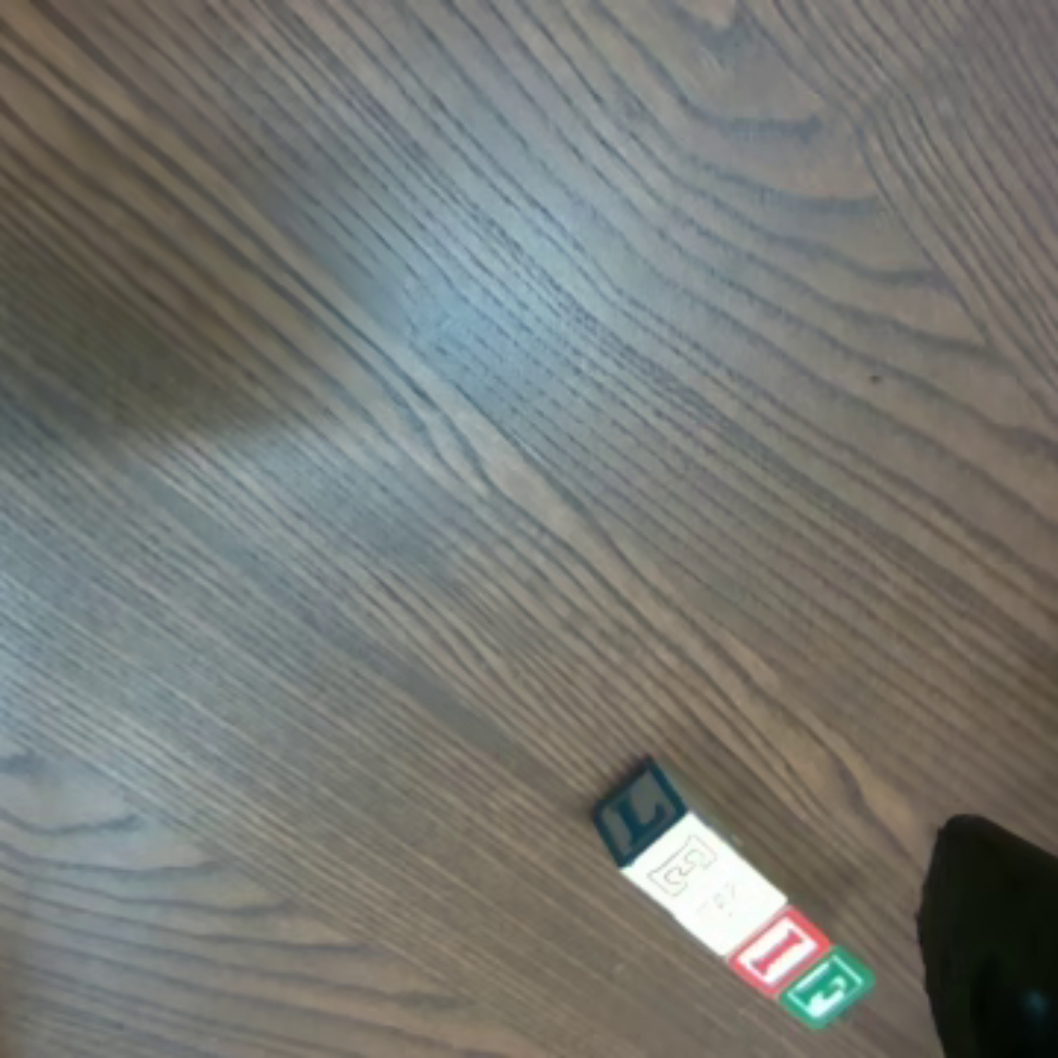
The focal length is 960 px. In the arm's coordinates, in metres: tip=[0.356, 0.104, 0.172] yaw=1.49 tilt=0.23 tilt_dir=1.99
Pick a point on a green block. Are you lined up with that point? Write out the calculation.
Green block: at (839, 980)
Spot straight below the gripper: (274, 434)
Offset right in the picture ≈ 0.190 m
Offset up in the picture ≈ -0.200 m
Picture right, in the arm's axes = (cos(yaw), sin(yaw)) = (cos(1.49), sin(1.49)) = (0.081, 0.997)
Picture up, in the arm's axes = (-sin(yaw), cos(yaw)) = (-0.997, 0.081)
Move = offset right × picture right + offset up × picture up = 0.190 × (0.081, 0.997) + (-0.200) × (-0.997, 0.081) = (0.215, 0.173) m
Target = tip + move = (0.356, 0.104) + (0.215, 0.173) = (0.571, 0.277) m
Distance to move = √(0.215² + 0.173²) = 0.276 m
Lined up (within 0.02 m)? 0.276 ≥ 0.02, so no
